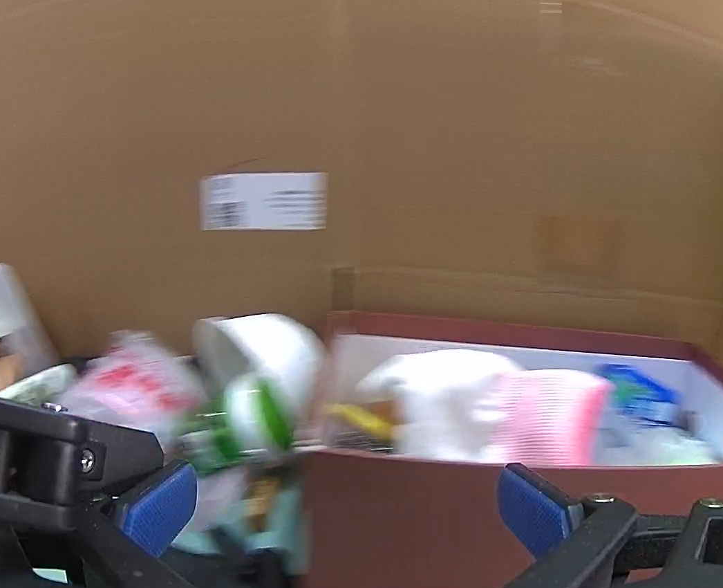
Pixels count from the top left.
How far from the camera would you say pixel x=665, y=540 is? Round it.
3 inches
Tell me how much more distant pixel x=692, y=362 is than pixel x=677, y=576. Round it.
11 inches
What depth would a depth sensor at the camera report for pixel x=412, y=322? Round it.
14 inches
